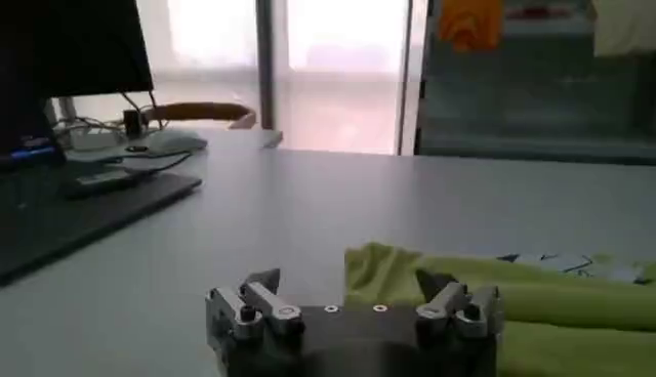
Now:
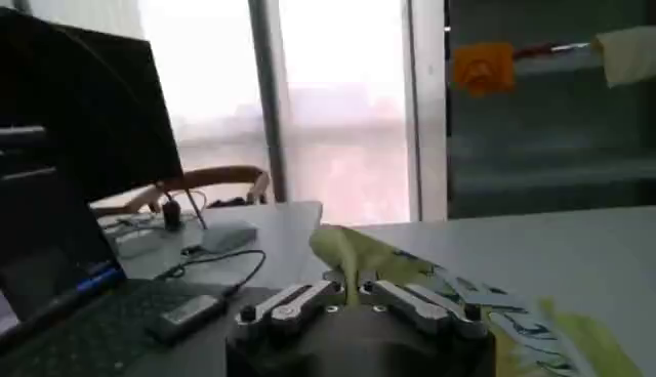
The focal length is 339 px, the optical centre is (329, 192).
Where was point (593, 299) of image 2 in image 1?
[461, 210]
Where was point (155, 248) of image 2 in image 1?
[108, 146]
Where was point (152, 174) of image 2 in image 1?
[120, 83]
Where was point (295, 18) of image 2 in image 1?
out of view
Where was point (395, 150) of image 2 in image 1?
[385, 105]
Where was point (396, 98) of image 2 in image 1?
[392, 52]
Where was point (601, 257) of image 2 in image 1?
[496, 188]
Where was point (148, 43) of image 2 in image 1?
out of view
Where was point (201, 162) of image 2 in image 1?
[193, 96]
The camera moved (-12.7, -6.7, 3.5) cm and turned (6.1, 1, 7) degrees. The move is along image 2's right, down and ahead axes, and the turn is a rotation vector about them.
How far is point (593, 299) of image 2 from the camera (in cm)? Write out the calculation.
Match in image 1: (461, 210)
Lens distortion: small
With the camera's turn undone = (461, 210) rotated by (-6.1, -1, -7) degrees = (459, 230)
Shift in x = 459 - 593 = -134 px
Pixels from centre = 459 - 329 = 130 px
Depth = (focal length · move right - pixels from centre · move ahead) / shift = (339 · (-12.7) - 130 · 3.5) / (-134) = (-4305.3 - 455) / (-134) = -4760.3 / (-134) = 35.5 cm
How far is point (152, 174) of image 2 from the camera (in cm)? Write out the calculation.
Match in image 1: (120, 83)
Lens distortion: small
With the camera's turn undone = (120, 83) rotated by (-6.1, -1, -7) degrees = (107, 147)
Shift in x = 107 - 152 = -45 px
Pixels from centre = 107 - 329 = -222 px
Depth = (focal length · move right - pixels from centre · move ahead) / shift = (339 · (-12.7) - (-222) · 3.5) / (-45) = (-4305.3 - (-777)) / (-45) = -3528.3 / (-45) = 78.4 cm
